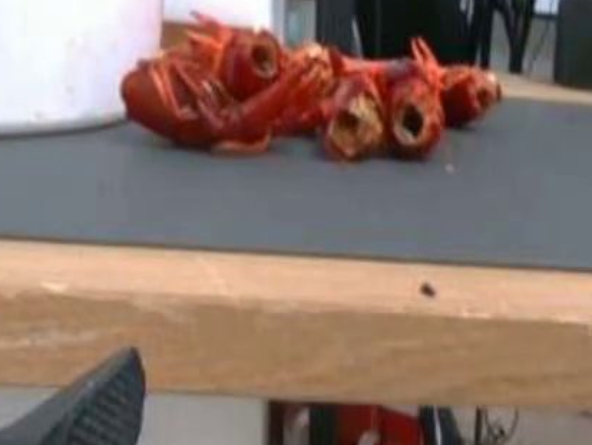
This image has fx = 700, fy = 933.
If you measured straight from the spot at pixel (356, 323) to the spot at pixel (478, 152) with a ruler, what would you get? Roughly 20.2 centimeters.
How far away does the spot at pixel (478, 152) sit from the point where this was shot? 36.4 centimeters from the camera.
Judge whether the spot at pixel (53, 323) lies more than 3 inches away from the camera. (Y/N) Y
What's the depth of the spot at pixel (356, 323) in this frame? Approximately 18.5 centimeters.
